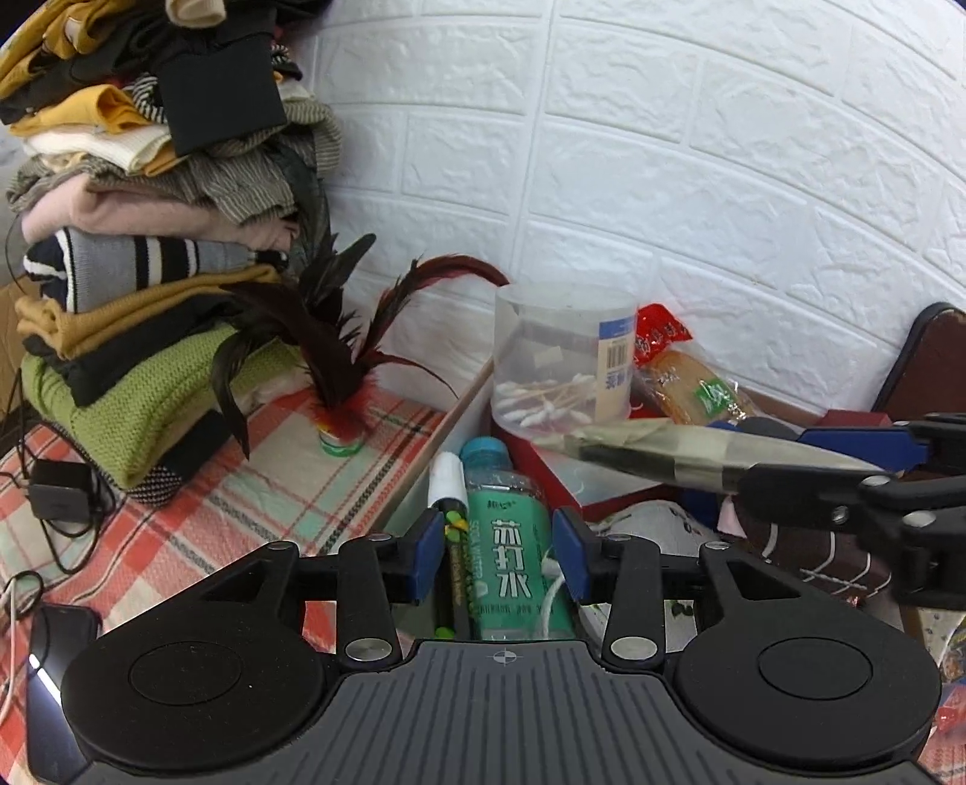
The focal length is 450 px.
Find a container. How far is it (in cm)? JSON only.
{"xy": [565, 339], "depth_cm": 23.9}
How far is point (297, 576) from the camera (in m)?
0.085
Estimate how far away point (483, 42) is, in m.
0.240
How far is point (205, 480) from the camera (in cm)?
31.1
